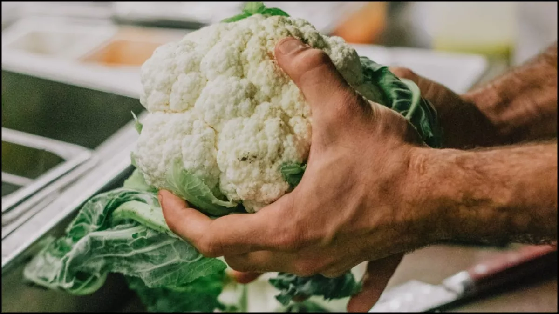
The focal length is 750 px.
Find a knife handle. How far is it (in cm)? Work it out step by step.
Location: (510, 267)
Edge pixels: (464, 291), (556, 250)
Size in pixels = √((556 - 464)² + (291 - 250)²) = 101 px
Actual size ≈ 7.5 cm
Distance = focal length × actual size / size in pixels = 750 × 7.5 / 101 = 55.7 cm
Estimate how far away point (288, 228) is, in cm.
36.4
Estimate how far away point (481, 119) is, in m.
0.51
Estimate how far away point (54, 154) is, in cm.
56.8
